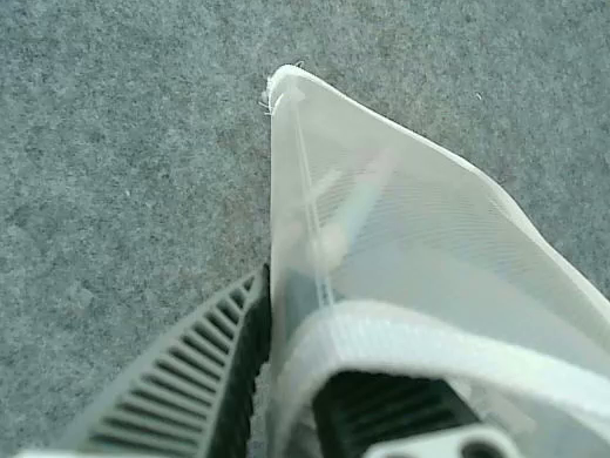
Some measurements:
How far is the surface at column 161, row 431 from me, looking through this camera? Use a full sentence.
From the viewpoint of this photo, the surface at column 161, row 431 is 8.6 centimetres away.
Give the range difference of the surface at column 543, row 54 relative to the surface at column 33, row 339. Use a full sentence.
Taking the surface at column 33, row 339 as the reference, the surface at column 543, row 54 is farther away by 9.7 centimetres.
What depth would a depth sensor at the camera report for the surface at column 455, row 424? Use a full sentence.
In camera coordinates, the surface at column 455, row 424 has a depth of 8.2 centimetres.
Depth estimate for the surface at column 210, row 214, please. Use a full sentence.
The range from the camera to the surface at column 210, row 214 is 24.9 centimetres.
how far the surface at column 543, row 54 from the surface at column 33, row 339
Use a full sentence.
As the crow flies, the surface at column 543, row 54 to the surface at column 33, row 339 is 31.7 centimetres.
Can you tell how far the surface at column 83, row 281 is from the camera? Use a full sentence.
The surface at column 83, row 281 appears at a camera distance of 23.2 centimetres.
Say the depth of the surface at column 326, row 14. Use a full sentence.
In this image, the depth of the surface at column 326, row 14 is roughly 27.3 centimetres.
